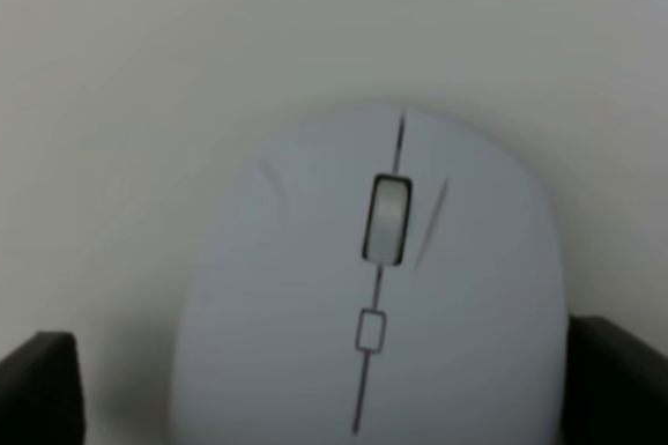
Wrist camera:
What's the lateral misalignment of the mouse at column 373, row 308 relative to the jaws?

right 1.0 cm

